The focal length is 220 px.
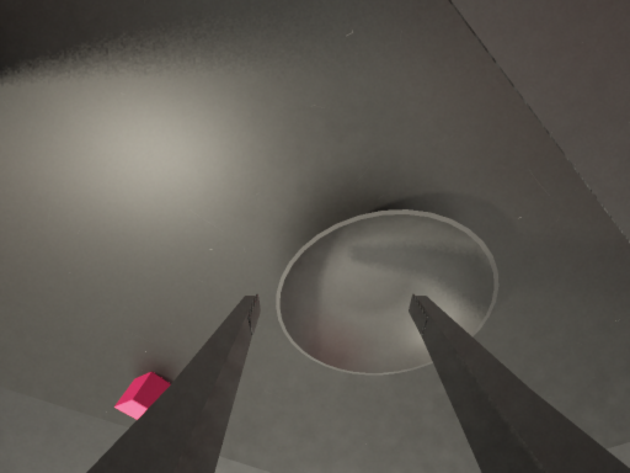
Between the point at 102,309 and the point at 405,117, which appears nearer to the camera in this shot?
the point at 405,117

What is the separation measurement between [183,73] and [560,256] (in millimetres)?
326

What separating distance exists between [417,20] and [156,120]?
17.4cm

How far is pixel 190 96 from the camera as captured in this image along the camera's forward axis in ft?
0.463

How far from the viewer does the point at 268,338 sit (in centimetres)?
24.6

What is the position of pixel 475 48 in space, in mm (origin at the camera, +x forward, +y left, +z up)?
(127, -95, 111)

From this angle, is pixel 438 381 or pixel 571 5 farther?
pixel 571 5

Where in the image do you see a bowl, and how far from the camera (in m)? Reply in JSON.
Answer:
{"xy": [375, 286], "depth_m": 0.204}

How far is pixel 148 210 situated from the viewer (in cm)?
17.8

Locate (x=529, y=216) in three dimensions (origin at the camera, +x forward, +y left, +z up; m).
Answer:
(0.173, -0.172, 0.016)

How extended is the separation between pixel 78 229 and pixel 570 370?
0.545 meters

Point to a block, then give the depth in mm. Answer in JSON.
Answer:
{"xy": [142, 394], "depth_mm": 260}

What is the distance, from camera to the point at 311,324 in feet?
0.674

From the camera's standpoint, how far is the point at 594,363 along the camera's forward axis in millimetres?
254

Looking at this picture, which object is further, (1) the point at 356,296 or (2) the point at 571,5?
(2) the point at 571,5

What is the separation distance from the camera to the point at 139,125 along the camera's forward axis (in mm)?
149

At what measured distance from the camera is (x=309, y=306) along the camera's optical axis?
7.97 inches

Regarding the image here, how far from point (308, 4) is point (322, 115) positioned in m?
0.055

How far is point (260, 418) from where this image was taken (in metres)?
0.328
